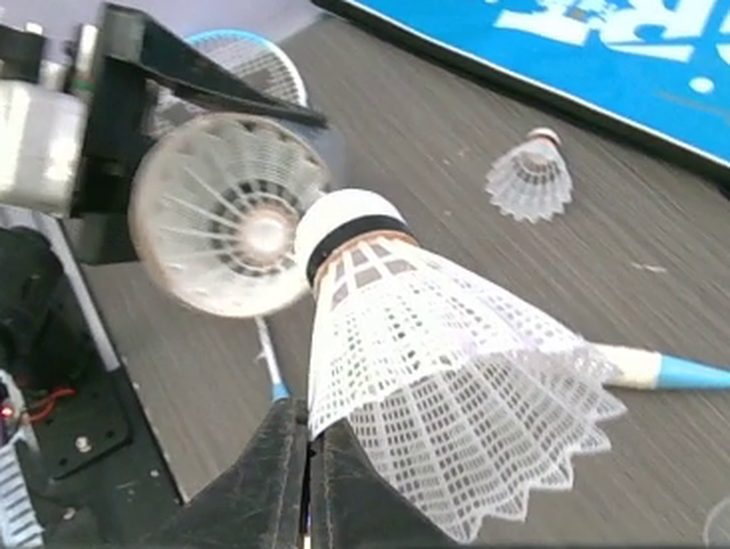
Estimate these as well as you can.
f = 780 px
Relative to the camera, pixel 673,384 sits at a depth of 51 centimetres.
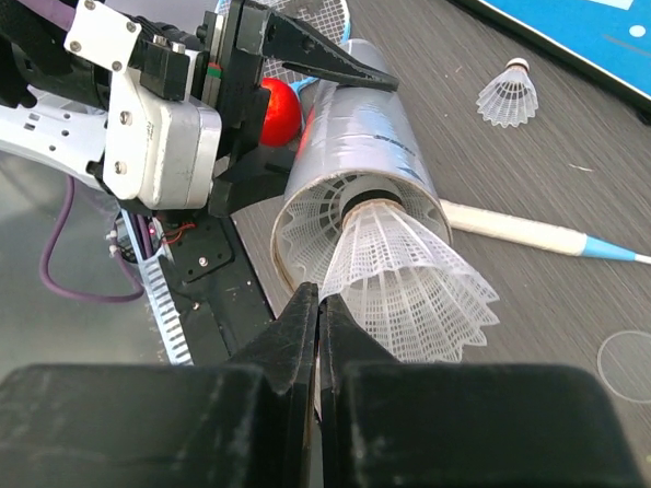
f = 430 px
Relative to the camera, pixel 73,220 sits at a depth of 57 centimetres.
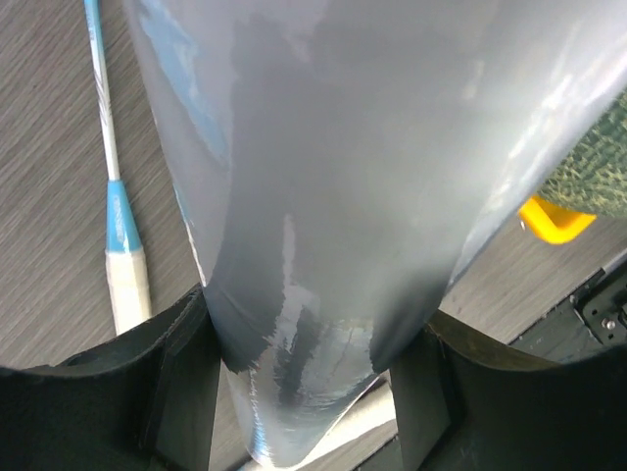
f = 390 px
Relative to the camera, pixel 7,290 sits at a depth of 28 centimetres.
